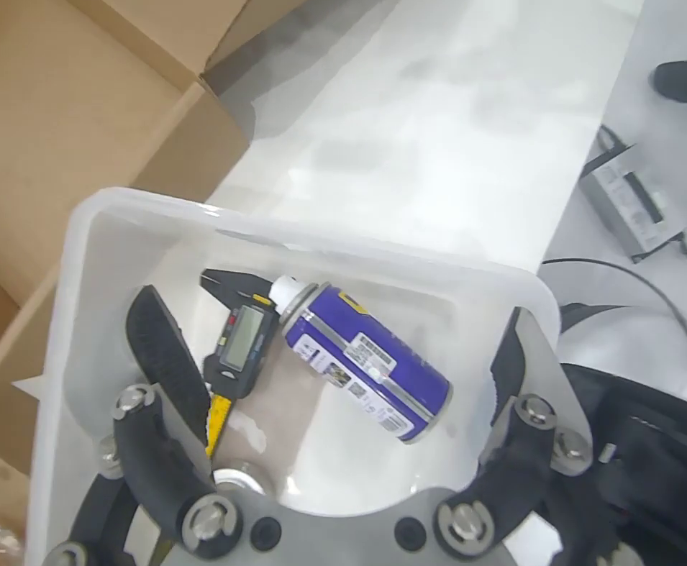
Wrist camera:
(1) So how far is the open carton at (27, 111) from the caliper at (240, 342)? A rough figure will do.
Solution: About 0.25 m
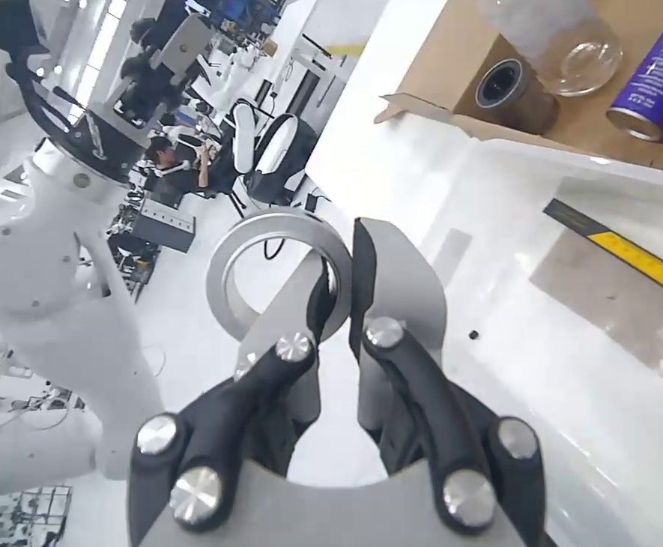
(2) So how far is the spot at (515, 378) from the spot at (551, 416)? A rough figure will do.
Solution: About 0.04 m
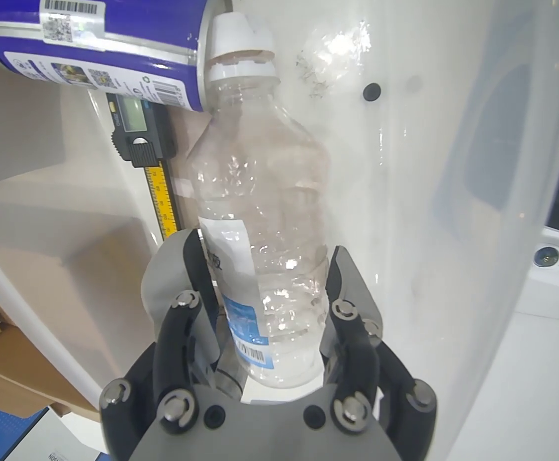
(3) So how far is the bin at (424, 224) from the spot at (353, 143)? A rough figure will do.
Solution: About 0.07 m
